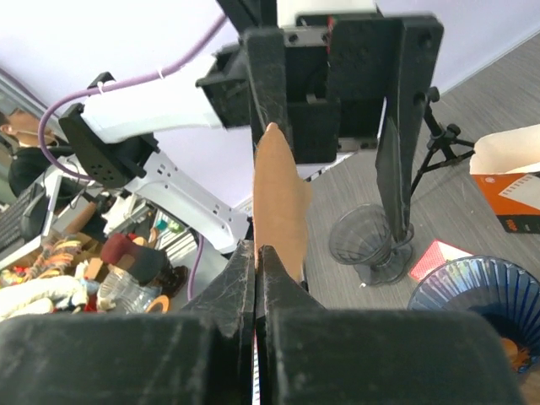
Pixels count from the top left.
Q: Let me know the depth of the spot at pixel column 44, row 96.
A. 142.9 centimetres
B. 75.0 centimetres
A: B
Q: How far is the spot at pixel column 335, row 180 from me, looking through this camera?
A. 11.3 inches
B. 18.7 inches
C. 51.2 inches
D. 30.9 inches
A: D
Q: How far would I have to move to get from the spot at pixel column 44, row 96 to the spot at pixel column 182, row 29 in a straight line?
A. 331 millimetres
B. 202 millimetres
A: A
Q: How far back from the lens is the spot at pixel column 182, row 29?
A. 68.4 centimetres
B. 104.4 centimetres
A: A
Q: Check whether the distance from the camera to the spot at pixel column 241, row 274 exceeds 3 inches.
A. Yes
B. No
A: A
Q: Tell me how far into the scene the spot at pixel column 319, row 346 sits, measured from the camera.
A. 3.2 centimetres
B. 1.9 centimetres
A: A
